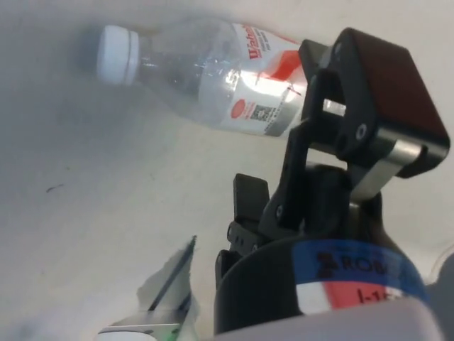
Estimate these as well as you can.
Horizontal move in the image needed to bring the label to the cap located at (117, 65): left.
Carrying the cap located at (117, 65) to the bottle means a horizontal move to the right in the frame.
